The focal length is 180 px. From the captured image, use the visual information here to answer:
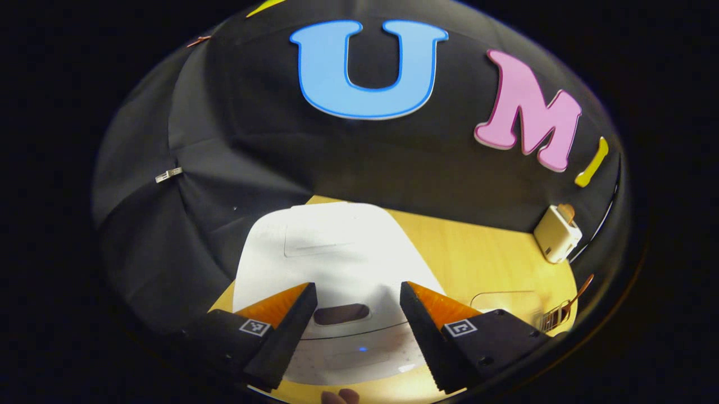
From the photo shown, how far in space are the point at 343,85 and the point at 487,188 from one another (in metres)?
0.452

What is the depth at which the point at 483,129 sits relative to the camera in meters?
0.280

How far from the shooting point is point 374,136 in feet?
1.213

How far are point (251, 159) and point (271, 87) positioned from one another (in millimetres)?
278

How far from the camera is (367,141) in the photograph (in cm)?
38.6

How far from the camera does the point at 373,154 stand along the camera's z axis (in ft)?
1.350

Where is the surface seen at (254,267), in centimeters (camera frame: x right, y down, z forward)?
(-12.4, 8.5, 17.7)

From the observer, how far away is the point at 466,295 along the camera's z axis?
307 millimetres

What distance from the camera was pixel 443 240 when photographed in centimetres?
46.0

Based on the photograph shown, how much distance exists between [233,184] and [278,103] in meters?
0.371

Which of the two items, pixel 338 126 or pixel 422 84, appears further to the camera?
pixel 338 126

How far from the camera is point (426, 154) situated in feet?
1.226

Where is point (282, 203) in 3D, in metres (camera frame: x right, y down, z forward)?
(-0.277, -0.006, 0.616)

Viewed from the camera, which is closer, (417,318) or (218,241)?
(417,318)

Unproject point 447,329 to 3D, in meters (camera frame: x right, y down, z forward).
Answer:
(0.046, 0.072, 0.062)

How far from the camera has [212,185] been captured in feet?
1.567

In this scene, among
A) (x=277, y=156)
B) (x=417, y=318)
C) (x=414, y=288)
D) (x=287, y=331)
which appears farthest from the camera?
(x=277, y=156)

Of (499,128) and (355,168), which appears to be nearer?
(499,128)

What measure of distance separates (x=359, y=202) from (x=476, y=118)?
0.427 meters

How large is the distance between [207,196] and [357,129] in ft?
1.878

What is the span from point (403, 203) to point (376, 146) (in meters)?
0.217

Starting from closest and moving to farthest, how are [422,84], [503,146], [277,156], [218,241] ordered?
[422,84] < [503,146] < [277,156] < [218,241]

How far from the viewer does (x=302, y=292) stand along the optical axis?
12.4 centimetres
